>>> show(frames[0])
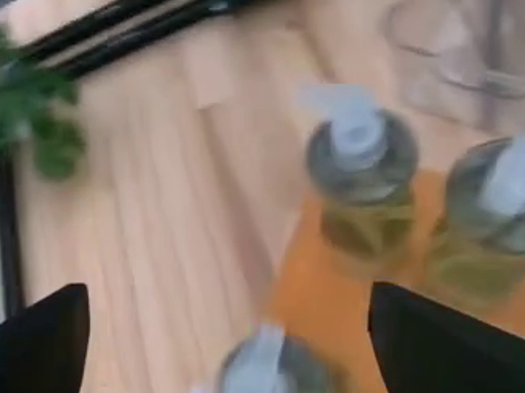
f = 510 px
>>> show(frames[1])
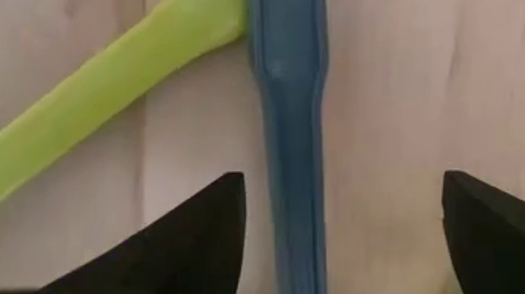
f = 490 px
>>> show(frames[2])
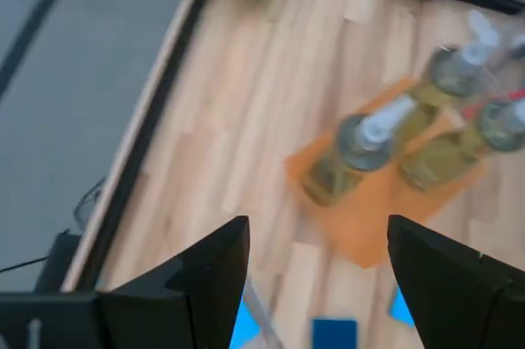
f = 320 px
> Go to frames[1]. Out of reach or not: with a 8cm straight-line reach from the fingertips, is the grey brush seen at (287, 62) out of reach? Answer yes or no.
no
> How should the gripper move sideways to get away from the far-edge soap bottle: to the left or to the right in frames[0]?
left
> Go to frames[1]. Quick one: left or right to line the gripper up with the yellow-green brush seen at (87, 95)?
left
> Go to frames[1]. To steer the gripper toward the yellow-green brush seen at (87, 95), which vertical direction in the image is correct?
up
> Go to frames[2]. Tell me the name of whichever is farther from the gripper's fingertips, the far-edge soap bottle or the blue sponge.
the blue sponge
